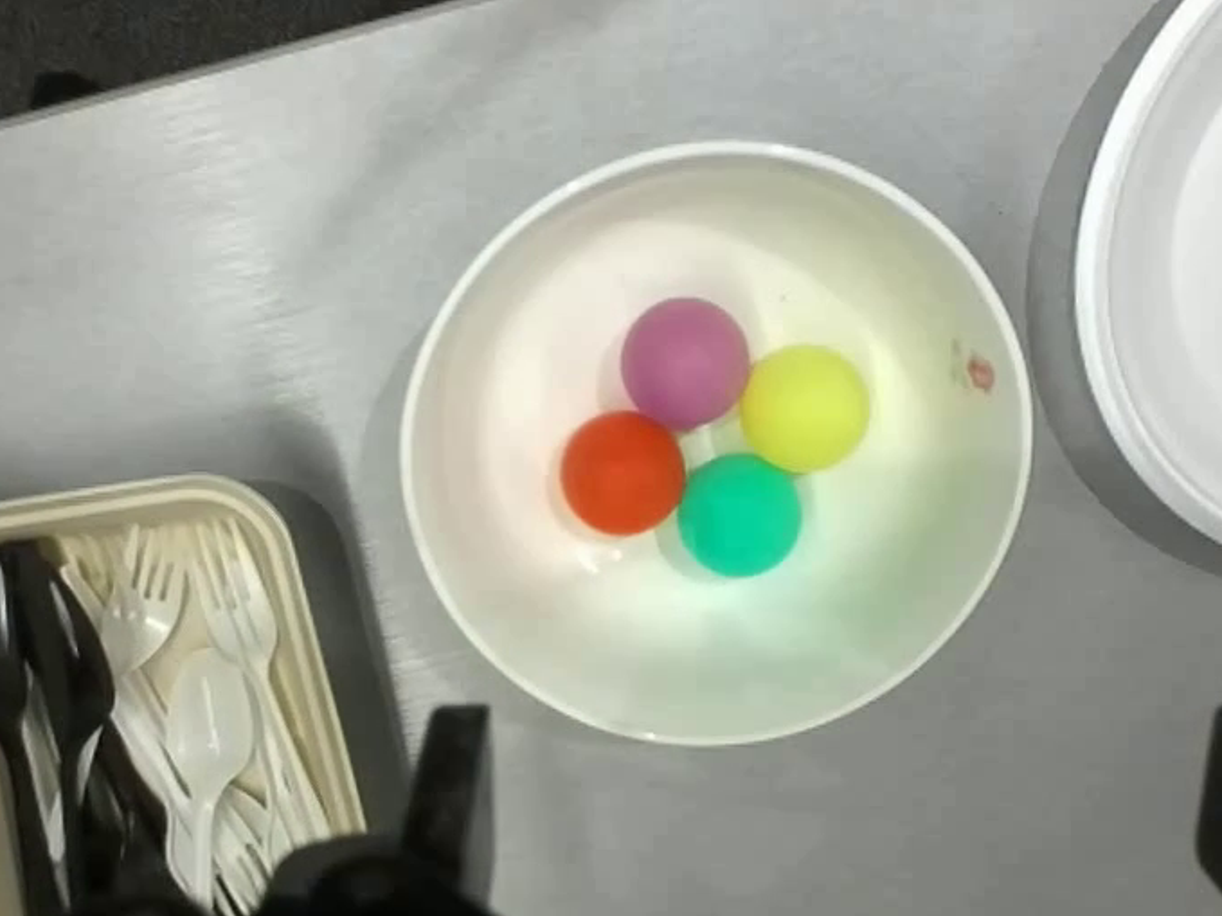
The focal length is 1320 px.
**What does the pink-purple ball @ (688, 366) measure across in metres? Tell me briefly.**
It measures about 0.040 m.

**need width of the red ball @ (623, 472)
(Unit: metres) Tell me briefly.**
Looks like 0.041 m.

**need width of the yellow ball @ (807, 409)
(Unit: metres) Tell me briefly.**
Approximately 0.040 m.

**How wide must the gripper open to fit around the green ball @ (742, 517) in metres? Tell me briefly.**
My estimate is 0.041 m.

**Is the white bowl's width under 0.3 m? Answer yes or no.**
Yes

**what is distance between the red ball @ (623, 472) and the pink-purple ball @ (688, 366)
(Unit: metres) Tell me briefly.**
Best guess: 0.042 m.

